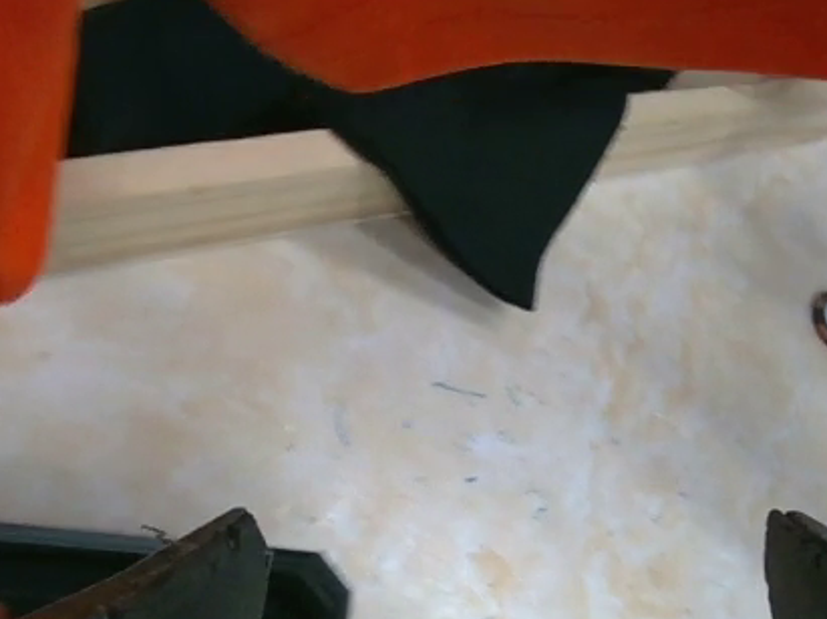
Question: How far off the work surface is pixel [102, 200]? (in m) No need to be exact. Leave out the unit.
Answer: 0.05

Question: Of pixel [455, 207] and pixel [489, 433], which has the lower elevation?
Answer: pixel [489, 433]

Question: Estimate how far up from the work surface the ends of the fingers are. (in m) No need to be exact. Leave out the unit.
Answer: 0.19

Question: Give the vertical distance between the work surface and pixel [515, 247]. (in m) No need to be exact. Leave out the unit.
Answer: 0.03

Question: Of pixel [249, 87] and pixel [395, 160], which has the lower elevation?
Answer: pixel [249, 87]

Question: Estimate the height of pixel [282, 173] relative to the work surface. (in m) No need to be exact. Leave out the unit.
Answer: 0.05

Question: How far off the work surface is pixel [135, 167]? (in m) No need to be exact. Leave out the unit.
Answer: 0.05

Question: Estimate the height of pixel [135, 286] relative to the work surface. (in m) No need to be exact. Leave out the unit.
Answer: 0.00

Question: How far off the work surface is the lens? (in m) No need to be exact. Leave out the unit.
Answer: 0.32

